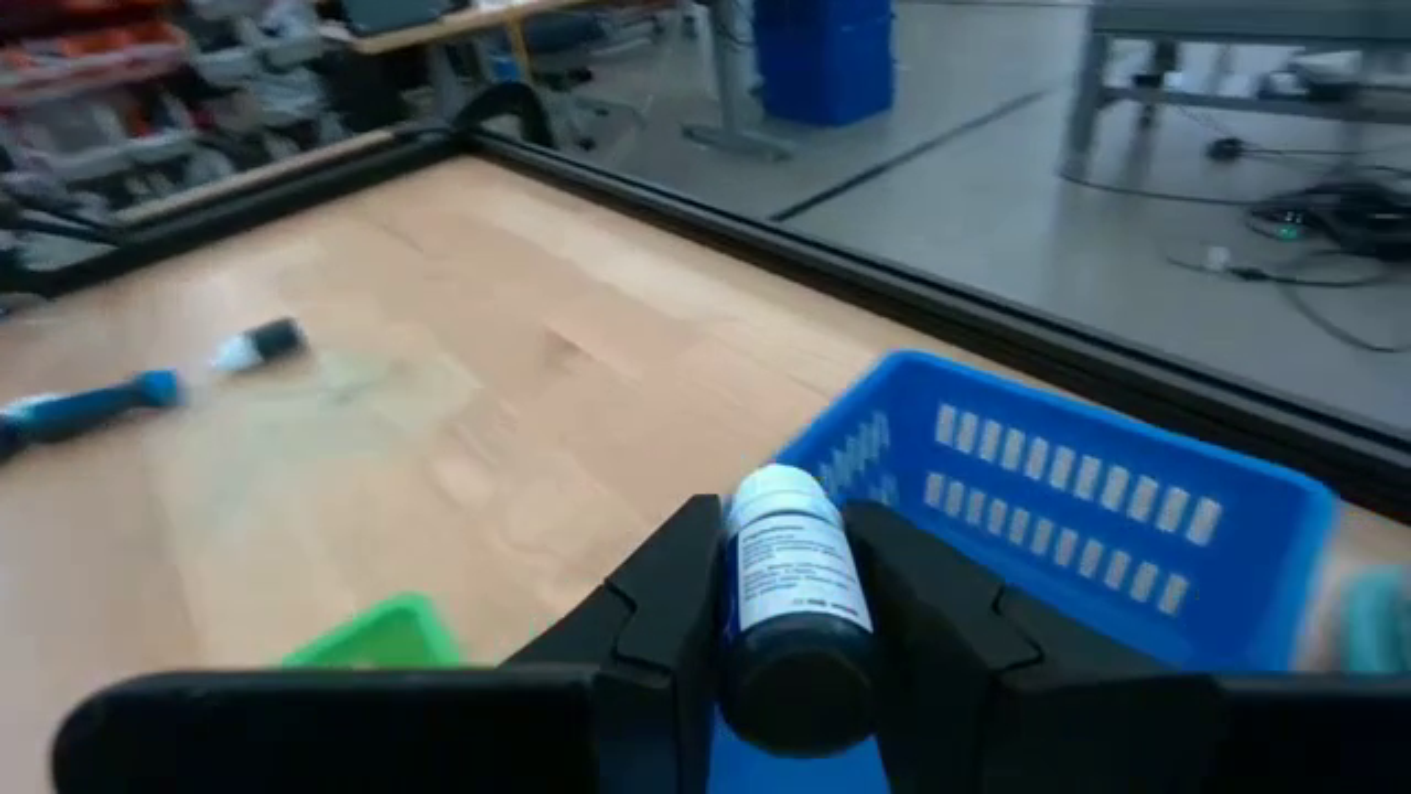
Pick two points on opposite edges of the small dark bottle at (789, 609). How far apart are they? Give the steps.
Actual size ~ 1.5 cm
Edges: (733, 609), (869, 609)
Size in the image = 869 - 733 = 136 px
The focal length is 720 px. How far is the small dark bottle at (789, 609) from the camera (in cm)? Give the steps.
Depth = focal length * actual size / size in the image = 720 * 1.5 / 136 = 7.9 cm
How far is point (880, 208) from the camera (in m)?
2.441
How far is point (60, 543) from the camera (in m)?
0.294
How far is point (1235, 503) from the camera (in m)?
0.173
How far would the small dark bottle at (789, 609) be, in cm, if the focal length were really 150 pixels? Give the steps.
Depth = focal length * actual size / size in the image = 150 * 1.5 / 136 = 1.7 cm
